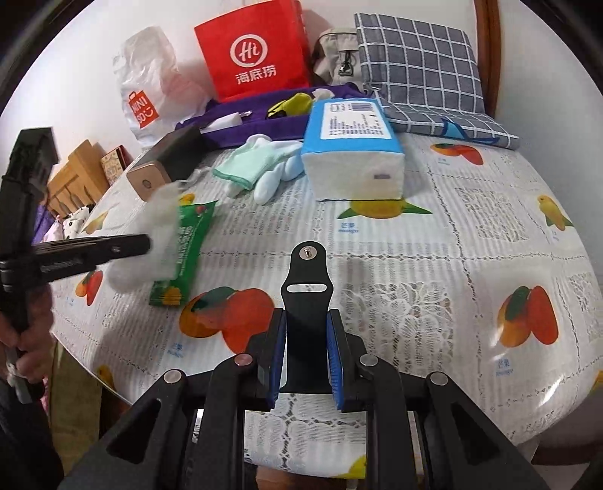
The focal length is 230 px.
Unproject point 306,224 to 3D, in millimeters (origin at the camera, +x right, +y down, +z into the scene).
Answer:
(0, -29, 207)

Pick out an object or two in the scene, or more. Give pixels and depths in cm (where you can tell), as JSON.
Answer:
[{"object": "blue-and-white tissue pack", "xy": [350, 146], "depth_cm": 17.6}, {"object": "green packet", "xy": [185, 245], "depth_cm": 20.4}, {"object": "grey checked cushion", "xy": [418, 63]}, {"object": "red bag", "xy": [252, 52]}, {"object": "counter", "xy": [433, 234], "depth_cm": 17.8}, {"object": "purple tray", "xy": [241, 128], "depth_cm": 31.4}]

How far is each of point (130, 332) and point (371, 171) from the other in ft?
0.881

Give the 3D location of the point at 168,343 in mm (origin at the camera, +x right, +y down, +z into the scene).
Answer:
(-113, 71, 156)

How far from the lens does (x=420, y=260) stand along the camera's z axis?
0.544 ft

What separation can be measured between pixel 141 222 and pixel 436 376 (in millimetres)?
248

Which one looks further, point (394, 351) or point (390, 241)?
point (390, 241)

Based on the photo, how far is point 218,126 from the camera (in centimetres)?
35.1

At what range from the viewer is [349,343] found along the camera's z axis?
8.5 cm

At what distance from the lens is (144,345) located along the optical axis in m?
0.156

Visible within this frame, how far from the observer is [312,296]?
0.118 meters

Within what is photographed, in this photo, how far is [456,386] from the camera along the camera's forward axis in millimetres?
55

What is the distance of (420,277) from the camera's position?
0.158 meters

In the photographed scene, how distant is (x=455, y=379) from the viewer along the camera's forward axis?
0.110 m

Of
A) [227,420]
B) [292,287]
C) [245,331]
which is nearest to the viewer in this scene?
[227,420]

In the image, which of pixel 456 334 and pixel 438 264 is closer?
pixel 456 334

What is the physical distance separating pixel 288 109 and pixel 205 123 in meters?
0.234

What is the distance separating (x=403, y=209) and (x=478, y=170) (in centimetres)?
14.9
